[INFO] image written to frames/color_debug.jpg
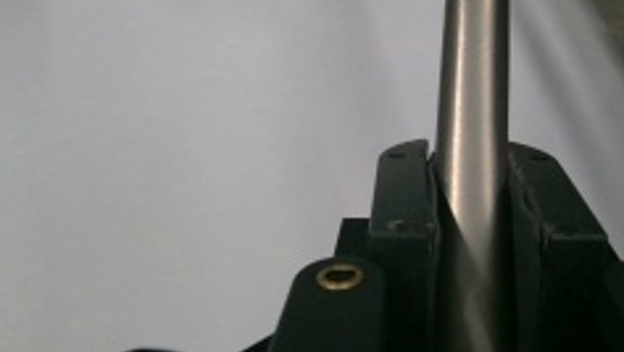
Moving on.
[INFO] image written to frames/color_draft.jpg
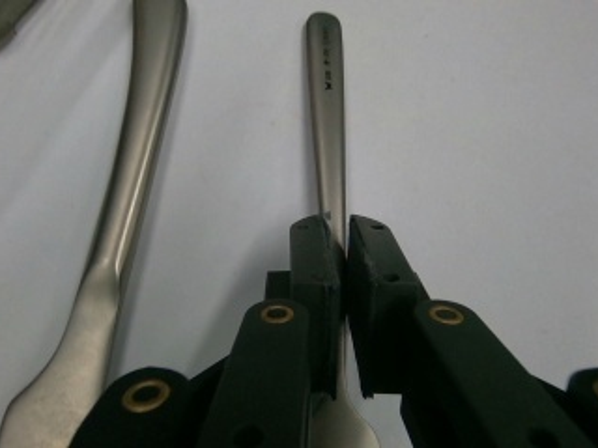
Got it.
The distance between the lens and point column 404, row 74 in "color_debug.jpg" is 21 centimetres.
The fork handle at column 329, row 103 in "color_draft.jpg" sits 13 centimetres from the camera.
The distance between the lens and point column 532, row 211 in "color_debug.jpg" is 8 centimetres.
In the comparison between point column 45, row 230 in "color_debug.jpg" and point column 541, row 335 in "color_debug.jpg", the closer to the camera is point column 541, row 335 in "color_debug.jpg".
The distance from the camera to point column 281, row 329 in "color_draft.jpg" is 6 centimetres.
